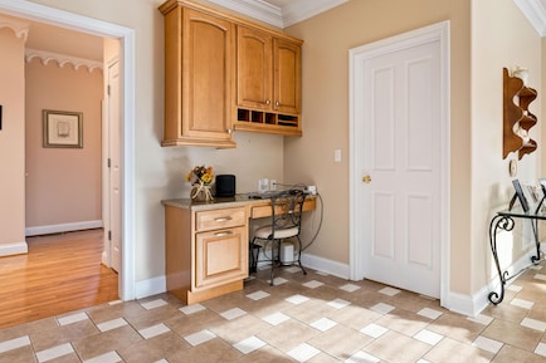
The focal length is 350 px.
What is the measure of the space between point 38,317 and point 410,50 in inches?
143

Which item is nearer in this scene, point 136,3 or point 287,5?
point 136,3

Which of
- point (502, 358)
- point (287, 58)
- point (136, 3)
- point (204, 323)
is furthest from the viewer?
point (287, 58)

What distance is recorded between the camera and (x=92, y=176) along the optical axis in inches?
262

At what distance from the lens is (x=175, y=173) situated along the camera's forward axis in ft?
11.4

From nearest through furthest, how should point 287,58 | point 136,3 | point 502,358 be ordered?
point 502,358, point 136,3, point 287,58

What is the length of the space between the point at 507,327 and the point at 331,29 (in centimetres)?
308

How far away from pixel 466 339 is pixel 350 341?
0.75 metres

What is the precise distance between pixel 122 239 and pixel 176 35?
5.89ft

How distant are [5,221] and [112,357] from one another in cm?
357

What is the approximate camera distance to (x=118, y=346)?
7.99ft

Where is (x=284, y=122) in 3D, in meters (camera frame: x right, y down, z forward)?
(0.15, -0.66, 3.88)

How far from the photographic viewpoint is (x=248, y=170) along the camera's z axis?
3974 millimetres

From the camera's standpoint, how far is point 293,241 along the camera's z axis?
4062 millimetres

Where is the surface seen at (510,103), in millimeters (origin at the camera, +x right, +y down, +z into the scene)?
(2191, -721, 2969)

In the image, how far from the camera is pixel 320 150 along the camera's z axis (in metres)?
3.77

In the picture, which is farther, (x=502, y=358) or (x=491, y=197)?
(x=491, y=197)

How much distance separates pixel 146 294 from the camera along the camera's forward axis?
130 inches

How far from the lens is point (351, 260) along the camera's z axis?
11.3 feet

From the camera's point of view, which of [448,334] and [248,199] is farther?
[248,199]

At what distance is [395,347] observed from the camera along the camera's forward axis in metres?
2.18

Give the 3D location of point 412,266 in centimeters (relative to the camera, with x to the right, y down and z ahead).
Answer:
(124, 75, 303)

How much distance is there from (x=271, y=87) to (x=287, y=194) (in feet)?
3.74
